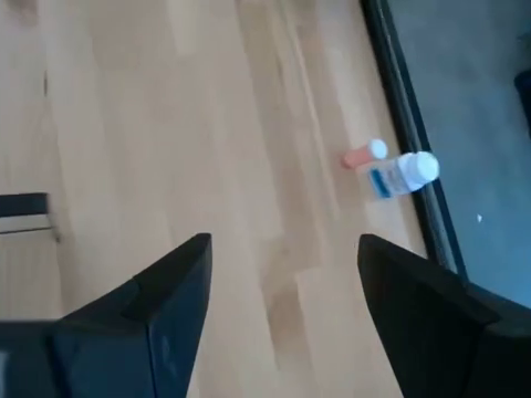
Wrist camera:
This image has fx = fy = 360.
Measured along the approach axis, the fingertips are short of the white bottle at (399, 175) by 36.6 centimetres.
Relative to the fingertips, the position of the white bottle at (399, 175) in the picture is higher.
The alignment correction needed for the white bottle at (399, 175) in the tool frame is 19.0 centimetres right and 8.5 centimetres down.
